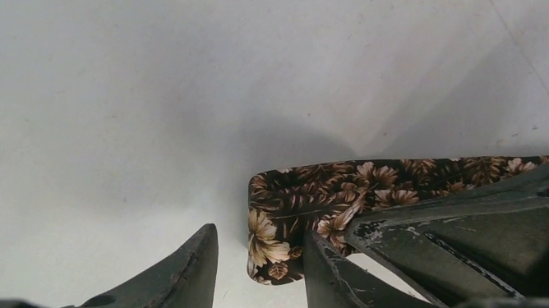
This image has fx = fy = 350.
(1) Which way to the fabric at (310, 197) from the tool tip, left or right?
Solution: Right
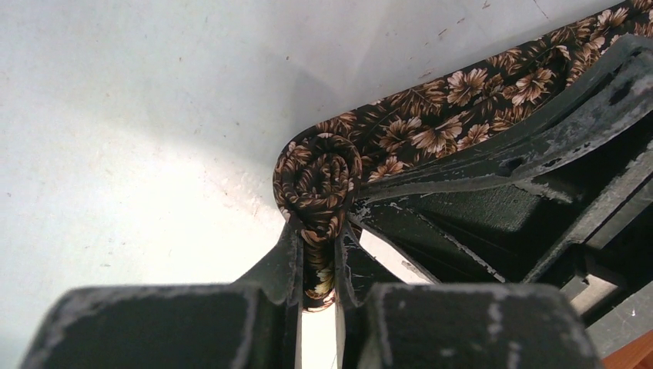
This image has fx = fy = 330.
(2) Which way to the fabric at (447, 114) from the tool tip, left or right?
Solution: Right
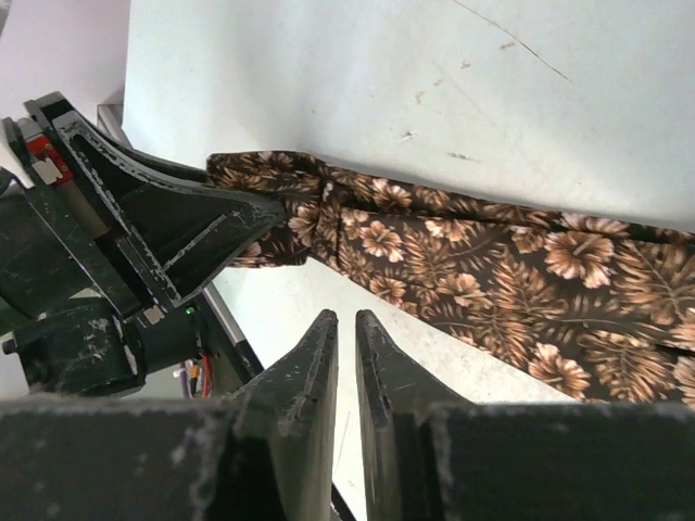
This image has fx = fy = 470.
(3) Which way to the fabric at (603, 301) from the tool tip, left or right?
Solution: Right
